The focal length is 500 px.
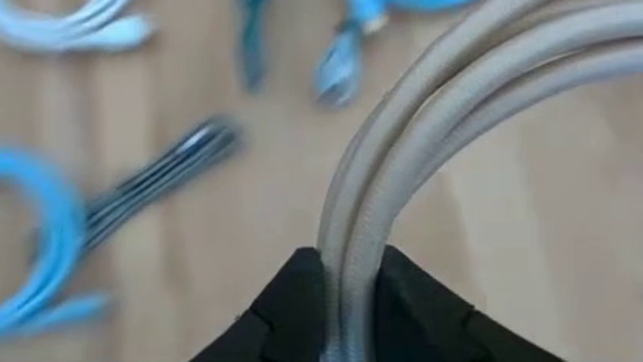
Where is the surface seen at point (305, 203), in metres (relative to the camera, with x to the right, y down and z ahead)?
(-0.012, 0.015, 0.340)

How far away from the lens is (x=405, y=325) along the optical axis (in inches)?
2.92

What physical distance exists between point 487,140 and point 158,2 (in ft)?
0.862

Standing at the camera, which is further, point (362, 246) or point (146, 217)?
point (146, 217)

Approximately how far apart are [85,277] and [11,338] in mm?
64

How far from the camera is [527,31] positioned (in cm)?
9.3

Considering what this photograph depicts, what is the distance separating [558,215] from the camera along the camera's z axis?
1.099ft

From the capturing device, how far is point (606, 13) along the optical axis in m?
0.092

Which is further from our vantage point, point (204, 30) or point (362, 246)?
point (204, 30)

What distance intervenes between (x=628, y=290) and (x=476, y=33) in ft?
0.975

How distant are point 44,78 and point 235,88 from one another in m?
0.148

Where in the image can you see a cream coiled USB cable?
(490,70)

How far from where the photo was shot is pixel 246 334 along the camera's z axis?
0.216 feet

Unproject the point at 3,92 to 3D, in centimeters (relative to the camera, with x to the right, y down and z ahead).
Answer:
(-24.1, -6.7, 36.3)

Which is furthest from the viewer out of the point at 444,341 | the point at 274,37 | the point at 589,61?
the point at 274,37

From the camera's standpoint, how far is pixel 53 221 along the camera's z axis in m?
0.313

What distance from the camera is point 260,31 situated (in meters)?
0.367

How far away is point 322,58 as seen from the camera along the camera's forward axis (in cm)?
36.0
